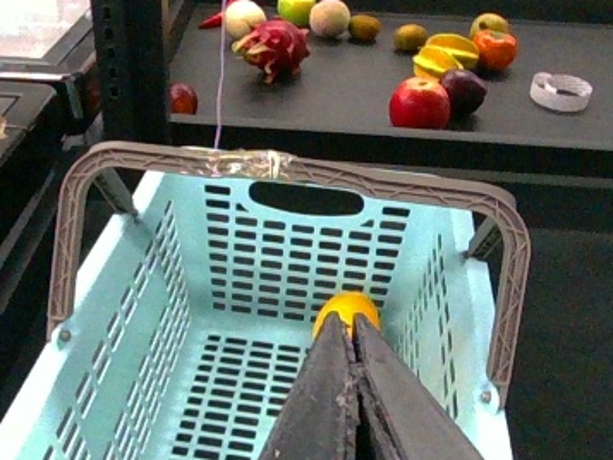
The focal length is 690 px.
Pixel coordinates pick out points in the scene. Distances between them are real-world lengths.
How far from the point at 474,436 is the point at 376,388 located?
36.5 cm

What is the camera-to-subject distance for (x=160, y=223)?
0.629m

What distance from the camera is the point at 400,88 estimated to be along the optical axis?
111.4cm

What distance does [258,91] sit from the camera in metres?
1.223

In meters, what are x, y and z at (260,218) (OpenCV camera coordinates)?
(-0.047, -0.012, 0.685)

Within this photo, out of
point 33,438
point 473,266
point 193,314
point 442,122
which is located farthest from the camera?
point 442,122

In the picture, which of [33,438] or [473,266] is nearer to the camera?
[33,438]

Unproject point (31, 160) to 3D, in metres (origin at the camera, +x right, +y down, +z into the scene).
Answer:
(-0.320, -0.081, 0.777)

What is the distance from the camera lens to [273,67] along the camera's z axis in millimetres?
1243

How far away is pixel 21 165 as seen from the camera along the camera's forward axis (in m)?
0.750

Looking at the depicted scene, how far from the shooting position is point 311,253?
70.3 centimetres

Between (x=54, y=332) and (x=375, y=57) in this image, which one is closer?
(x=54, y=332)

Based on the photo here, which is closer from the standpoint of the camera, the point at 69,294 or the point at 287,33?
the point at 69,294

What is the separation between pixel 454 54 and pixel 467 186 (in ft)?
3.190

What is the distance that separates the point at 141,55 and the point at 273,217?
319 millimetres

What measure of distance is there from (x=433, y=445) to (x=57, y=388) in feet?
1.276

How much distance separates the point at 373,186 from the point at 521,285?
104 millimetres

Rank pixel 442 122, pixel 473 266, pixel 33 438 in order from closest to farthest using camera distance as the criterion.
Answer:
pixel 33 438, pixel 473 266, pixel 442 122

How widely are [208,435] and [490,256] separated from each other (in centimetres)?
29.5

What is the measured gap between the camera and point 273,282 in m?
0.725

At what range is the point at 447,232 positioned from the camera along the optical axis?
57.4 cm

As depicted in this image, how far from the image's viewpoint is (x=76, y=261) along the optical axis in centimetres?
43.5

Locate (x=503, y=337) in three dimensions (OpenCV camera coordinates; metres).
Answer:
(0.117, 0.063, 0.416)
